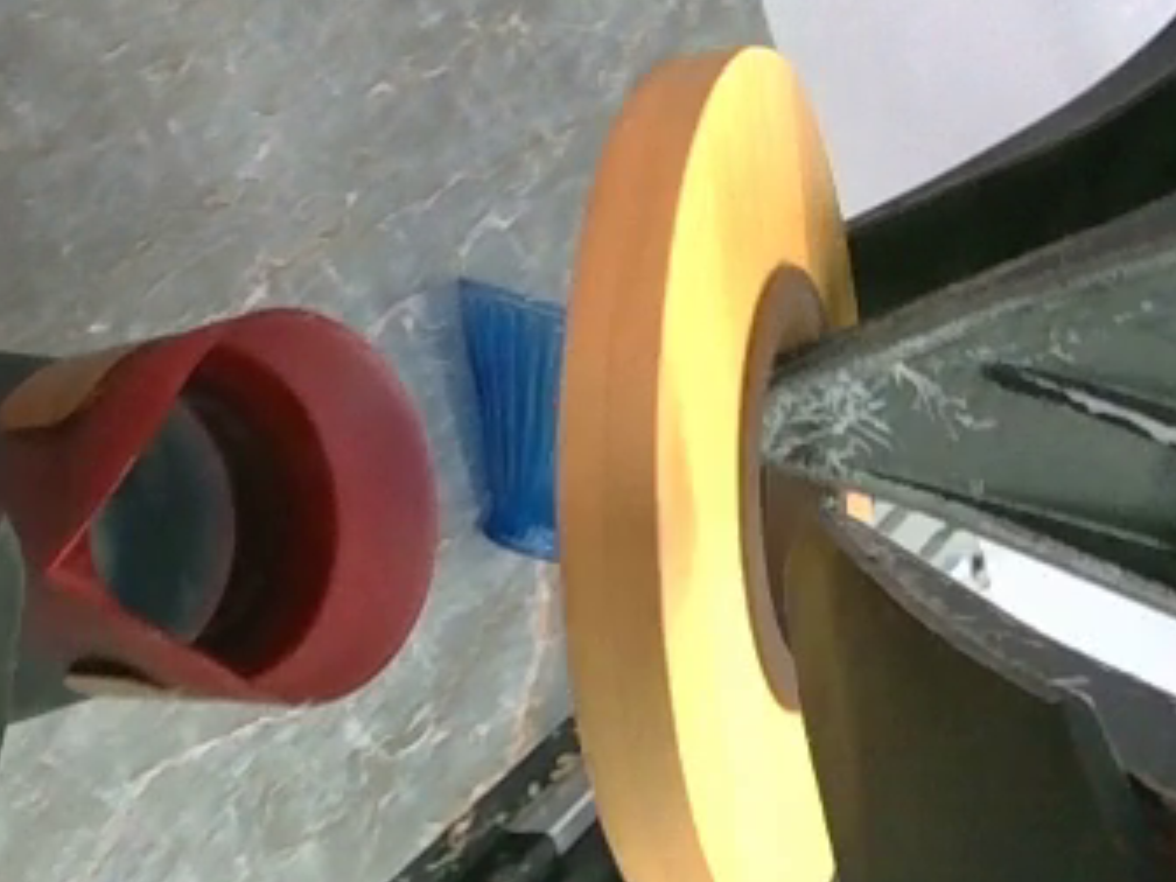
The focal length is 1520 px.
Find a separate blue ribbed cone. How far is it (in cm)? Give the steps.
Location: (505, 320)
Edges: (511, 295), (511, 547)
Apparent size = 547 - 295 = 252 px
Real size: about 8.6 cm
Depth = focal length * real size / apparent size = 1520 * 8.6 / 252 = 51.9 cm
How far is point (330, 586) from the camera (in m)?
0.302
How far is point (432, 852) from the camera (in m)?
0.476
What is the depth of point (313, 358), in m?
0.299
